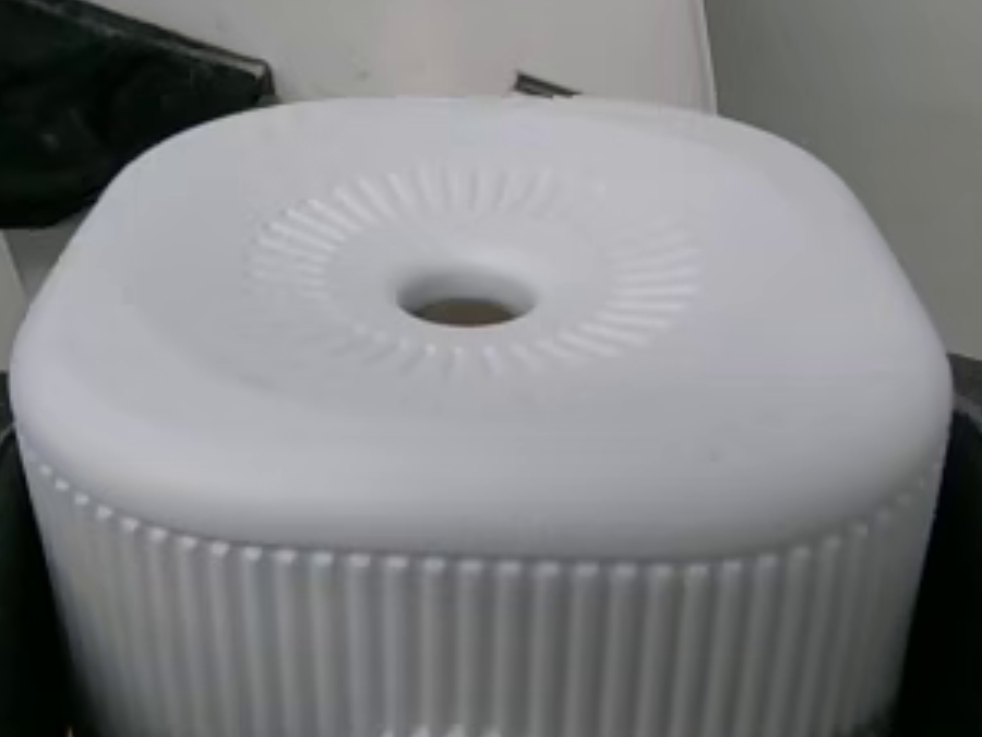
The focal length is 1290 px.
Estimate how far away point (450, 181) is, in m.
0.099
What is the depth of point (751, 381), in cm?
7.1
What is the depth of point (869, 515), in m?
0.066
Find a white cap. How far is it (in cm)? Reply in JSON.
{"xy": [486, 447], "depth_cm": 6.6}
